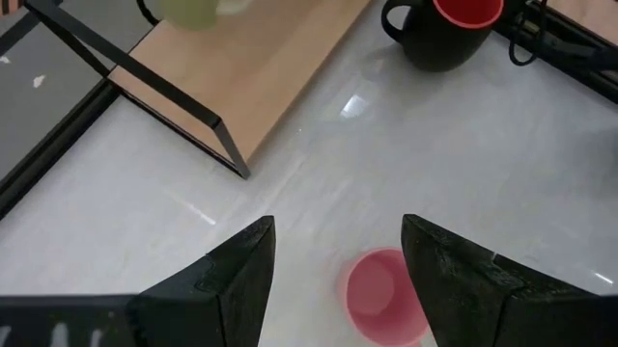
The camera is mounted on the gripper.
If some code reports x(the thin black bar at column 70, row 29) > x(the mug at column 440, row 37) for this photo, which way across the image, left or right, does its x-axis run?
left
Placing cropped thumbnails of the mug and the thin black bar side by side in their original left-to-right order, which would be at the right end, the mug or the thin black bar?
the mug
